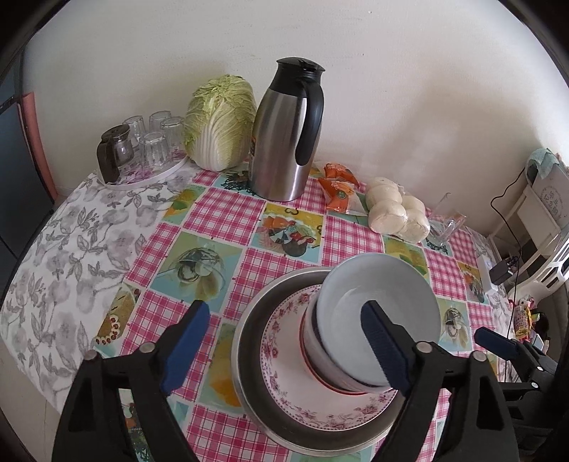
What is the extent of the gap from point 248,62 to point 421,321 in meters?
0.575

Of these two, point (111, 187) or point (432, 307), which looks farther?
point (111, 187)

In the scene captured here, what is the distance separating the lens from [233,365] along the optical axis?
0.182 metres

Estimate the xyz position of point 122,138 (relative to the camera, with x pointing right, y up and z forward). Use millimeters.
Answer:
(-371, 244, 358)

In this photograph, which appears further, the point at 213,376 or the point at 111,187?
the point at 111,187

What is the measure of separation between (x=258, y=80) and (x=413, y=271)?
20.07 inches

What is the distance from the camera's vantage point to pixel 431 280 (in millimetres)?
371

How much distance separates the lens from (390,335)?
0.262 ft

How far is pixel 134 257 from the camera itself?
0.296 metres

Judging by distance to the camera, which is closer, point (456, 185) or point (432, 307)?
point (432, 307)

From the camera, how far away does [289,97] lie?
28.4cm

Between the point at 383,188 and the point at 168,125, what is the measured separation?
50.8 centimetres

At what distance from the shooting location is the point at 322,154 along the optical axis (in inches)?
21.36

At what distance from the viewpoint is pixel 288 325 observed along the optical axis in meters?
0.243

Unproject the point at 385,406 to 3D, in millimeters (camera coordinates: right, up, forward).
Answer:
(114, -181, 174)

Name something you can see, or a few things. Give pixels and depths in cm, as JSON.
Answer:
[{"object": "pale blue bowl", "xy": [399, 291], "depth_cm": 17.7}, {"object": "napa cabbage", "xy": [221, 121], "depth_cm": 33.7}, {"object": "steel thermos jug", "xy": [285, 132], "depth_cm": 32.5}, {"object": "pink-flowered plate", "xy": [285, 359], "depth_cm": 21.7}, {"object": "steel plate", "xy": [249, 320], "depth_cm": 21.8}]

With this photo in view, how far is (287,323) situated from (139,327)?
0.660 ft

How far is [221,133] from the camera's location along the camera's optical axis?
358 millimetres
